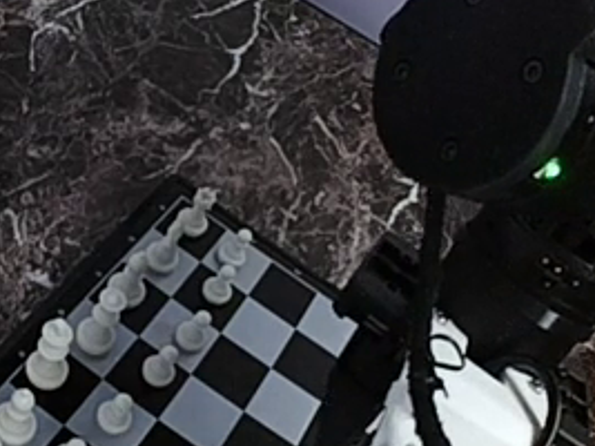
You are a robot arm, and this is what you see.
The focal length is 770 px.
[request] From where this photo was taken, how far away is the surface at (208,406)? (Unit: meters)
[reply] Approx. 0.362 m
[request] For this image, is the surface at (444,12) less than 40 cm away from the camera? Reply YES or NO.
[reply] YES
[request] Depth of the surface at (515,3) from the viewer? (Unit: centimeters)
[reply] Approx. 16.6 cm
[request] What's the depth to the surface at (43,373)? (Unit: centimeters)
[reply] Approx. 32.7 cm
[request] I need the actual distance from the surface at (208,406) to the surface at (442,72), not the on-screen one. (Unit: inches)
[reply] Approx. 9.3 in
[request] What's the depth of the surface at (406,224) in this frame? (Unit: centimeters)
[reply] Approx. 53.6 cm
